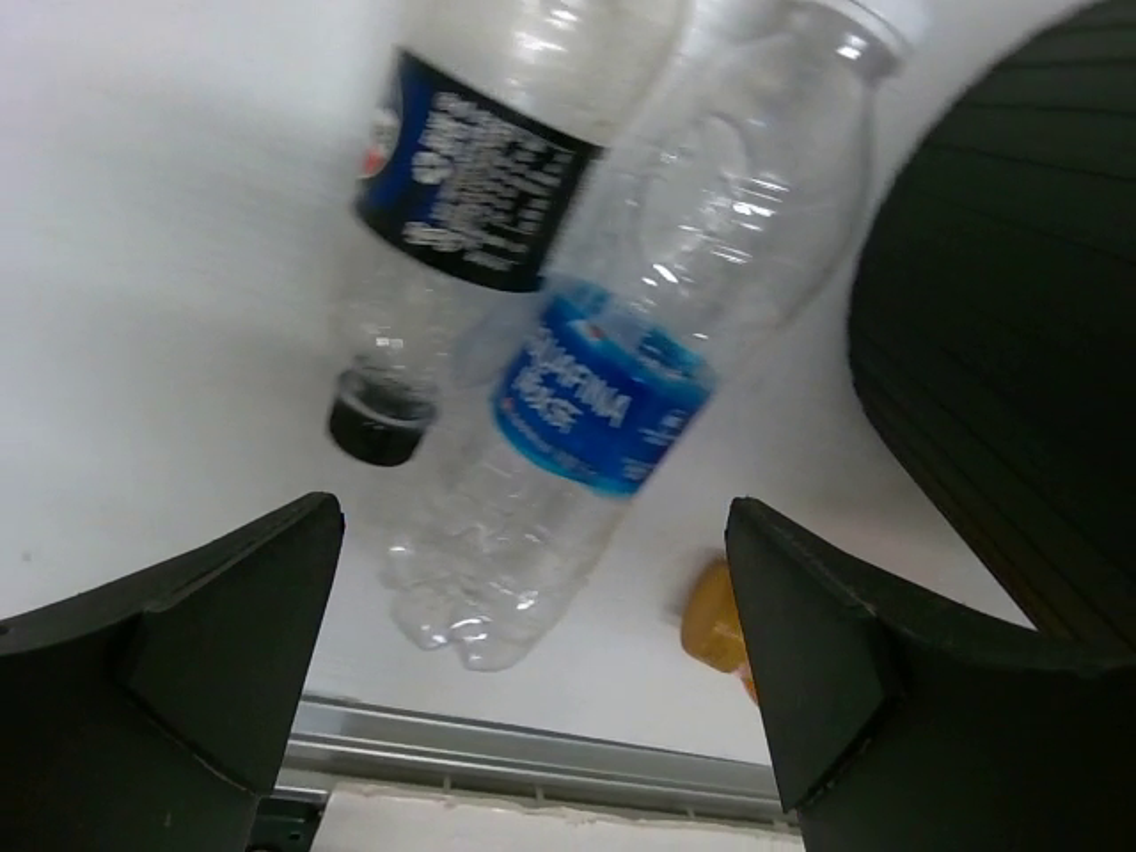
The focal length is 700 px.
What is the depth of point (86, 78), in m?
0.19
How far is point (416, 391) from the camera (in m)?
0.19
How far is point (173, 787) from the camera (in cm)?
8.7
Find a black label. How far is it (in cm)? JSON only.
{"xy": [471, 185], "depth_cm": 15.7}
